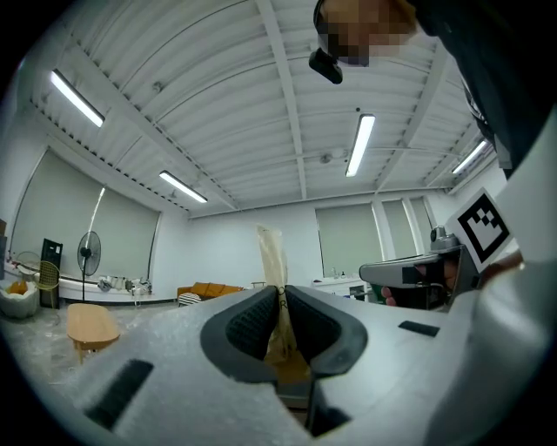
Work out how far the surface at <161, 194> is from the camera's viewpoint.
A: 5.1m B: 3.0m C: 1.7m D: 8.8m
B: 3.0m
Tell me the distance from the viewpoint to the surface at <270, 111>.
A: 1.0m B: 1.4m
B: 1.4m
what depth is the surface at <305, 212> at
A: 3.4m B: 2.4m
A: 3.4m
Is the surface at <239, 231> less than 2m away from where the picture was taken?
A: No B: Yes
A: No
